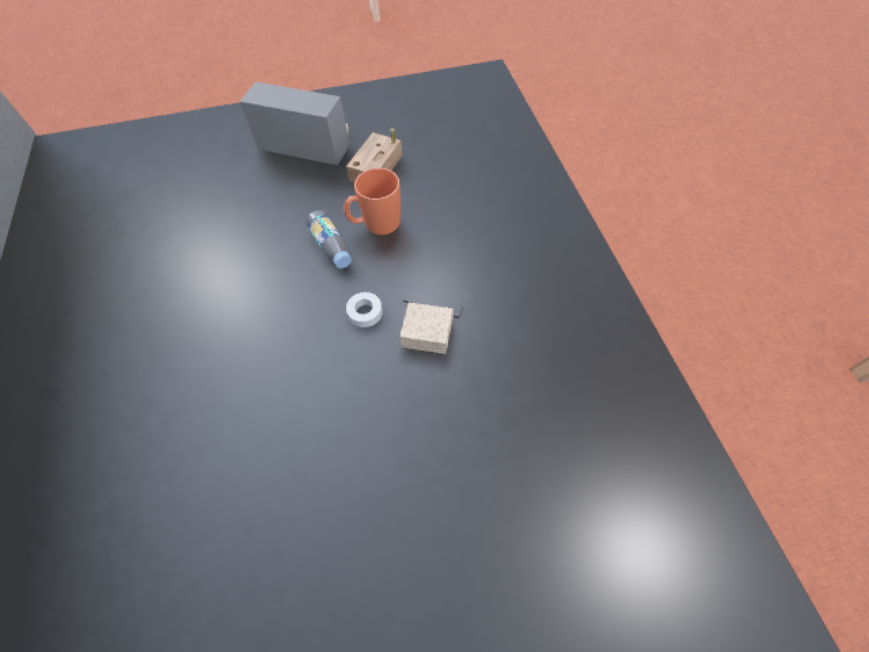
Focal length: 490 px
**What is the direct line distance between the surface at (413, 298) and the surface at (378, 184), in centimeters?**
24.4

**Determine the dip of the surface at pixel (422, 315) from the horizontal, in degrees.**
0

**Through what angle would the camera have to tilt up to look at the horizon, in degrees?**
59

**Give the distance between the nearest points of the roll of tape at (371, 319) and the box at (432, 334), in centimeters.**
4.8

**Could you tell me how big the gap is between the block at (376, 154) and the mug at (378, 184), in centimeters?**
5.3

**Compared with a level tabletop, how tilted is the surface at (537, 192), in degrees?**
0

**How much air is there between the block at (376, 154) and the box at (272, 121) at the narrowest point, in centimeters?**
4.7

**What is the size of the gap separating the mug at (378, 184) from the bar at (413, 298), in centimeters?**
14.4

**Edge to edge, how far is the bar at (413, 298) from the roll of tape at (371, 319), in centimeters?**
4.0

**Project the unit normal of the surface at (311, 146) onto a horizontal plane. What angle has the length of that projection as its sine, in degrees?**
90

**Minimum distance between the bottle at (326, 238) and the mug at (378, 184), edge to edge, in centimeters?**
2.8

